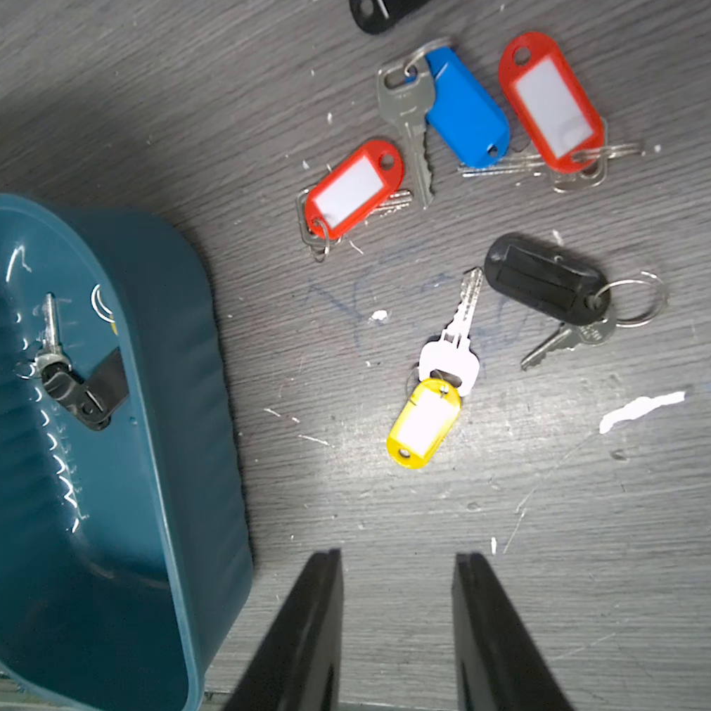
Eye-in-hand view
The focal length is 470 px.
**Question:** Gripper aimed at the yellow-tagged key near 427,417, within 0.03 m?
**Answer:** no

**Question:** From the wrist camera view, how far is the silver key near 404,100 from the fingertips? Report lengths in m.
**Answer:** about 0.153 m

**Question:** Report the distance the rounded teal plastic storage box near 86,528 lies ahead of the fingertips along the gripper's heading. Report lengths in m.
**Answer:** about 0.144 m

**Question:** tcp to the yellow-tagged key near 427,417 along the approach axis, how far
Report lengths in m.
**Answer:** about 0.107 m

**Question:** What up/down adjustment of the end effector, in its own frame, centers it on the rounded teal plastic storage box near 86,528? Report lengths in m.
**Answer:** 0.163 m down

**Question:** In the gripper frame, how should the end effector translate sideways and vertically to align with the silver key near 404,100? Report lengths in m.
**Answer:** 0.004 m left; 0.072 m up

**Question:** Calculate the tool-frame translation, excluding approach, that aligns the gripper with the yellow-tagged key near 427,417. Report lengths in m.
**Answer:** 0.006 m right; 0.050 m down

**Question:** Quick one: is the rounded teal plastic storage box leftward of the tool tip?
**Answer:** yes

